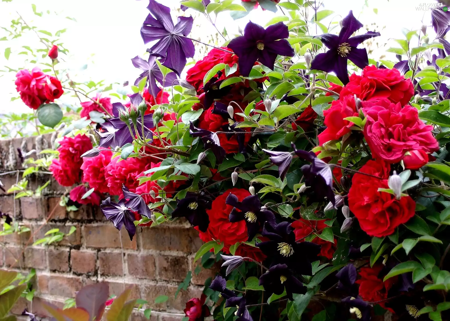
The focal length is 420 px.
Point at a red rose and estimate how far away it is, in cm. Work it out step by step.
Location: (396, 130)
Opposite edges: (362, 109), (437, 149)
Apparent size = sqrt((437 - 362)**2 + (149 - 109)**2) = 85 px
Actual size ~ 11.2 cm
Distance = focal length * actual size / apparent size = 420 * 11.2 / 85 = 55.3 cm
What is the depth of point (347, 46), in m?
0.65
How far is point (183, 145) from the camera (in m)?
0.76
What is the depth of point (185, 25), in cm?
73.2
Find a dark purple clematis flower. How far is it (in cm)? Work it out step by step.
Location: (343, 49)
Opposite edges: (326, 71), (362, 23)
Apparent size = sqrt((362 - 326)**2 + (71 - 23)**2) = 60 px
Actual size ~ 9.1 cm
Distance = focal length * actual size / apparent size = 420 * 9.1 / 60 = 63.7 cm
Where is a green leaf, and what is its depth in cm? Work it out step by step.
Location: (402, 269)
Opposite edges: (383, 279), (418, 262)
Apparent size = sqrt((418 - 383)**2 + (279 - 262)**2) = 39 px
Actual size ~ 5.1 cm
Distance = focal length * actual size / apparent size = 420 * 5.1 / 39 = 54.9 cm
